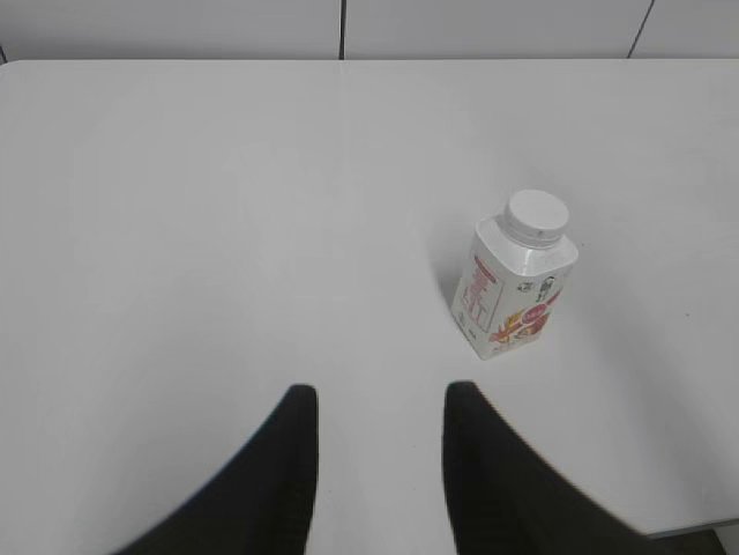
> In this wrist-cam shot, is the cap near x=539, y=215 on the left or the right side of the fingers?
Right.
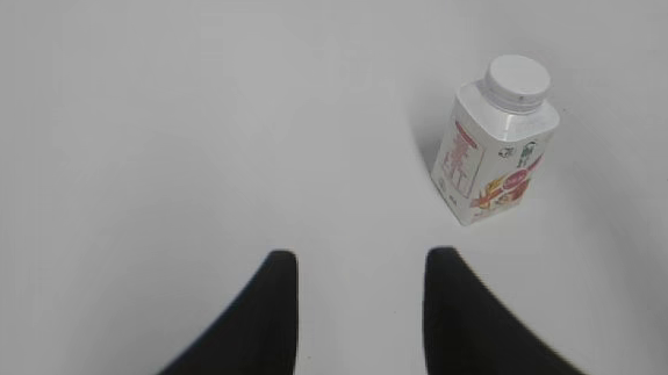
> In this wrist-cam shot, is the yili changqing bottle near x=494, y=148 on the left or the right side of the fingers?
Right.
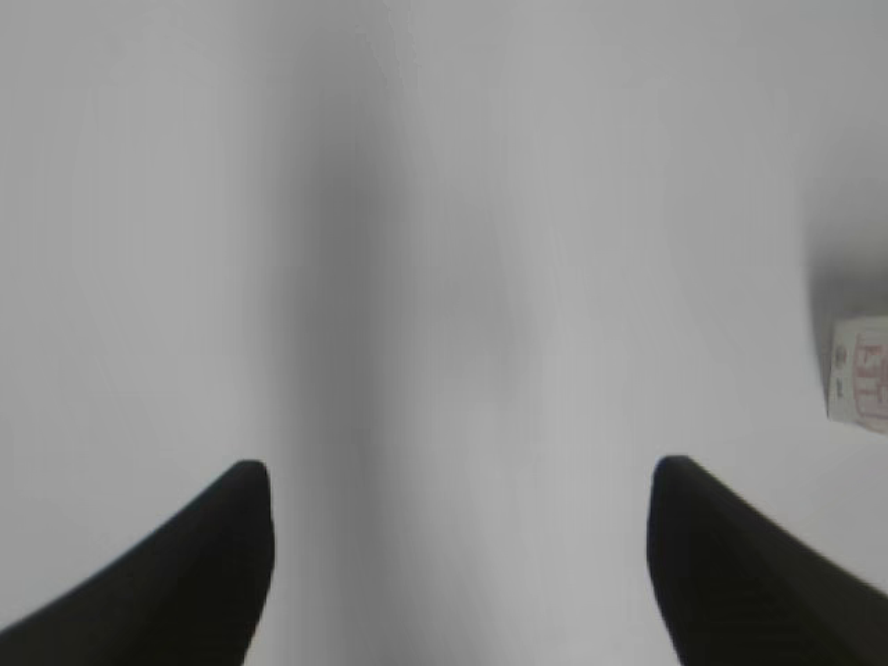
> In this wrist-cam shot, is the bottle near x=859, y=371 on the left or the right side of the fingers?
Right.
